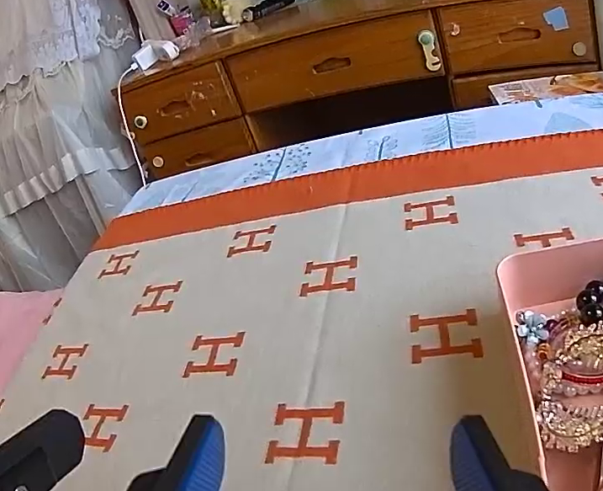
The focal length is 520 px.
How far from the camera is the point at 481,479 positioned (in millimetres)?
90

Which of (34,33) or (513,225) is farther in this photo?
(34,33)

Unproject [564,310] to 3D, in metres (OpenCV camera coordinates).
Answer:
(0.168, 0.039, 0.296)

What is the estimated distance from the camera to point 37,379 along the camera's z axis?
442 mm

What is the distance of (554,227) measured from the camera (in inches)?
14.69

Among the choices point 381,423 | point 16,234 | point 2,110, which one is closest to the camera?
point 381,423

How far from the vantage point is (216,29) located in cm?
147.2

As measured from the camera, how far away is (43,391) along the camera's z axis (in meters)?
0.424

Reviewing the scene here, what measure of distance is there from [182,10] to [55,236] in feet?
2.697

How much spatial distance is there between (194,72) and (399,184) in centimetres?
86.9

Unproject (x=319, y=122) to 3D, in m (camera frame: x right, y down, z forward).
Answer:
(0.042, -0.308, 1.262)

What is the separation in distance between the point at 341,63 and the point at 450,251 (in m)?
0.826

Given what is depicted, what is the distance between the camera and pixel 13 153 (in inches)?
53.94

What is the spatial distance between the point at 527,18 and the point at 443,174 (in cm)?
68.2

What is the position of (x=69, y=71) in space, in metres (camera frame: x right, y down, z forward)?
(-0.672, -0.511, 1.322)

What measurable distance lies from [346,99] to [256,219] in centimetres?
74.2

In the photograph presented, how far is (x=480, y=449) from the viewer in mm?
97

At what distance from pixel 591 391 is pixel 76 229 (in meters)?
1.499

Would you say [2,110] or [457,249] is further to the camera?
[2,110]

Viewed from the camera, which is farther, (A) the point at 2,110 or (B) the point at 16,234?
(B) the point at 16,234

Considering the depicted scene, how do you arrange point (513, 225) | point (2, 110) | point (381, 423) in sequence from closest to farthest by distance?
point (381, 423), point (513, 225), point (2, 110)

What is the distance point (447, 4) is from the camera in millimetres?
963

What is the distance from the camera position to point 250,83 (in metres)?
1.195
